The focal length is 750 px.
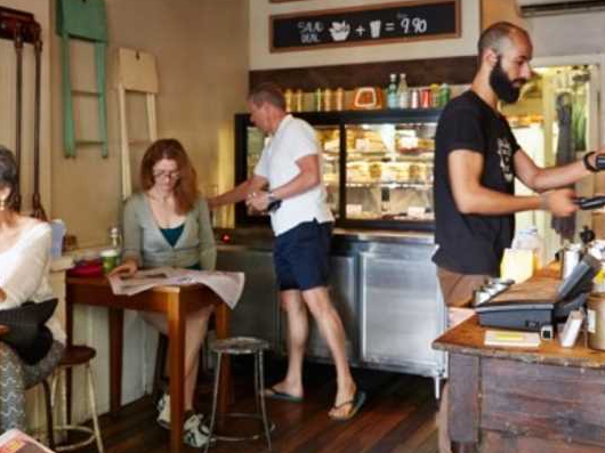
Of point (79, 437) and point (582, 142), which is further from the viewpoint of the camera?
point (582, 142)

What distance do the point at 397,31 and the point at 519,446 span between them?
3.87 meters

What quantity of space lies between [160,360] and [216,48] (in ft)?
7.11

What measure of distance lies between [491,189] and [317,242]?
1361mm

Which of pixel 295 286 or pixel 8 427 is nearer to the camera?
pixel 8 427

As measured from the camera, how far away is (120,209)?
4270 mm

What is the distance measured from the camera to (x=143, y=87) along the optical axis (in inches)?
171

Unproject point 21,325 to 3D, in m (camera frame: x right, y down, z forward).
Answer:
(-0.98, 0.34, 2.70)

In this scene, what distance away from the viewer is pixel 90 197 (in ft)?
13.3

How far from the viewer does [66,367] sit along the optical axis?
3.38m

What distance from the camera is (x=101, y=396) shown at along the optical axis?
3886mm

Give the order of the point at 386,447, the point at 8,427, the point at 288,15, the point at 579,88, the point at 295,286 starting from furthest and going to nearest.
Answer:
the point at 579,88 → the point at 288,15 → the point at 295,286 → the point at 386,447 → the point at 8,427

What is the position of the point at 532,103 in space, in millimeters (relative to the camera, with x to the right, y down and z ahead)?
(2434, -1303, 7713)

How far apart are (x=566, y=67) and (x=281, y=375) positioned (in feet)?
10.3

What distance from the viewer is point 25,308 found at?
2.72m

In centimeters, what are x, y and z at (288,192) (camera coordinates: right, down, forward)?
(-7, -18, 388)

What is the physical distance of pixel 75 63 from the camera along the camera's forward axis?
12.9 ft

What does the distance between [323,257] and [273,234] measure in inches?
34.2

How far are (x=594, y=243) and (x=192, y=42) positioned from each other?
3150 millimetres

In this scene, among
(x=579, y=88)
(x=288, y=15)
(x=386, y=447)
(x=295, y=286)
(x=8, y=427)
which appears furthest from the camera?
(x=579, y=88)

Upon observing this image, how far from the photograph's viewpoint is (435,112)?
181 inches

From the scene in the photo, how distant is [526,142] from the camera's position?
6.06 meters

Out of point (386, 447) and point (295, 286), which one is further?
point (295, 286)
